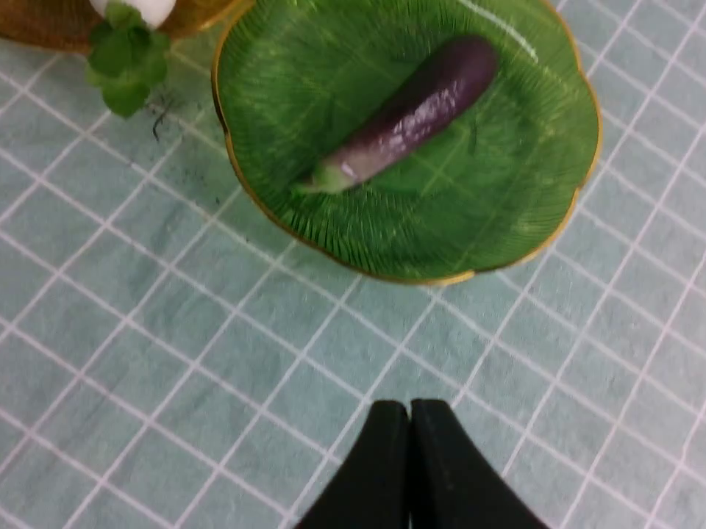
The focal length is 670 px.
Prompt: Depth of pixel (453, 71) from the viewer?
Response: roughly 43.0 cm

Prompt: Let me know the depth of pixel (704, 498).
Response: roughly 41.3 cm

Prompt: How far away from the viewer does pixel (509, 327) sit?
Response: roughly 43.0 cm

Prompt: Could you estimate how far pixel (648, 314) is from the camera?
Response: roughly 44.5 cm

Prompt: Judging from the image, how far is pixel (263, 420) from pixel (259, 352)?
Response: roughly 4.1 cm

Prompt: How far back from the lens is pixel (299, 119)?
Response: roughly 45.2 cm

